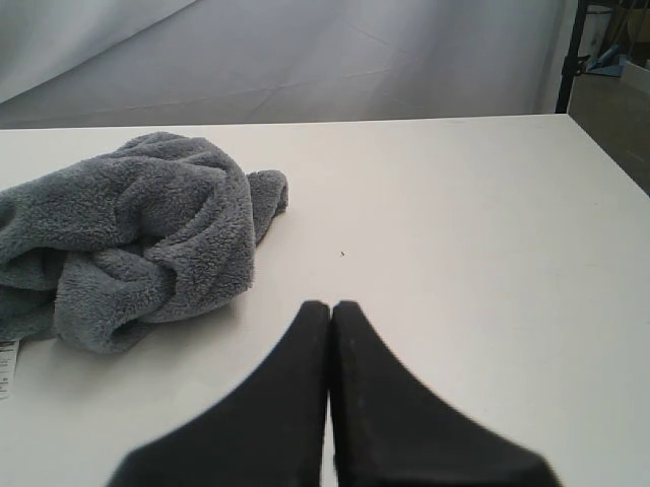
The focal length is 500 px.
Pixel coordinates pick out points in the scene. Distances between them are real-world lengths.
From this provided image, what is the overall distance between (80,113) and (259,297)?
38.36 inches

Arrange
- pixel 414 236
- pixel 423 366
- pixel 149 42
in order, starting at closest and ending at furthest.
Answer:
pixel 423 366
pixel 414 236
pixel 149 42

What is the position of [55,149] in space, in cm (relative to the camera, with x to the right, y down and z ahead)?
(-33.7, -9.1, 63.5)

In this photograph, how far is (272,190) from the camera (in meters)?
0.463

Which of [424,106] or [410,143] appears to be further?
[424,106]

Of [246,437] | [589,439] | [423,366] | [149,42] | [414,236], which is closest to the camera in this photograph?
[246,437]

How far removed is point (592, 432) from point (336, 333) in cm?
26.8

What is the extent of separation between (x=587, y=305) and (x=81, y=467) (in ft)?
1.165

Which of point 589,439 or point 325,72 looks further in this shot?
point 325,72

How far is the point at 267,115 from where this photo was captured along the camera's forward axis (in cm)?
117.8

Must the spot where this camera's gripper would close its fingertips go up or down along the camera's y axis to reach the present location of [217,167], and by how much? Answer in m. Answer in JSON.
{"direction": "up", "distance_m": 0.077}

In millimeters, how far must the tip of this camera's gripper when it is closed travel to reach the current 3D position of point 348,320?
21

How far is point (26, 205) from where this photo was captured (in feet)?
1.047

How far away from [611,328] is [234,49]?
3.107 ft

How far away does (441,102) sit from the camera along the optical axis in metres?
1.155

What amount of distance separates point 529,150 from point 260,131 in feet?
1.104

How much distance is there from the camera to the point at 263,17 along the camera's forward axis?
1059mm

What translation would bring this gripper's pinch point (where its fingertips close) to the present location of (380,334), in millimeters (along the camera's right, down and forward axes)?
(39, 47, 240)

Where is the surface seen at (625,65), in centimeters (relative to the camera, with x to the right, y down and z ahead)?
(194.2, -101.3, 325.7)

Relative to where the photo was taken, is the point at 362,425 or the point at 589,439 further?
the point at 589,439

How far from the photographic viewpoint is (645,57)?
3.184 m

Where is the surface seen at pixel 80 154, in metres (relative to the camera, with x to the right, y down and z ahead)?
(-0.299, -0.083, 0.621)

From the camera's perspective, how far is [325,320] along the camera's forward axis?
0.104 meters

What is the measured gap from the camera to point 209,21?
3.466 ft

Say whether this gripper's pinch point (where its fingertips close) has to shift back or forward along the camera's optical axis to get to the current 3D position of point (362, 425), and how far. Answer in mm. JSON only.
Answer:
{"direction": "back", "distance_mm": 55}

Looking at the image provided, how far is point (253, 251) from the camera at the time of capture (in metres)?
0.365

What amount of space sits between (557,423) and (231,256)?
0.754 ft
